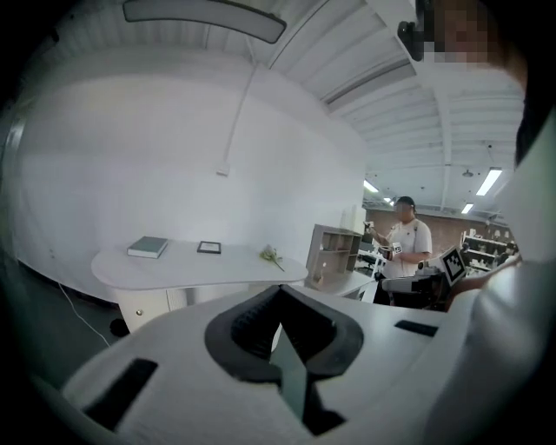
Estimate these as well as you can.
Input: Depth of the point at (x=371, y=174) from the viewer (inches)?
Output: about 124.1 inches
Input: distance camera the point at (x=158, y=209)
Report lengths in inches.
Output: about 31.1 inches
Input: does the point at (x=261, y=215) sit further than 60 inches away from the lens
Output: no
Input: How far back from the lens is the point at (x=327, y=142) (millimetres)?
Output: about 1447 millimetres
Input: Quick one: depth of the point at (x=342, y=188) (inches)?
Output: about 65.2 inches
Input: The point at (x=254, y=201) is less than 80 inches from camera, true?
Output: yes
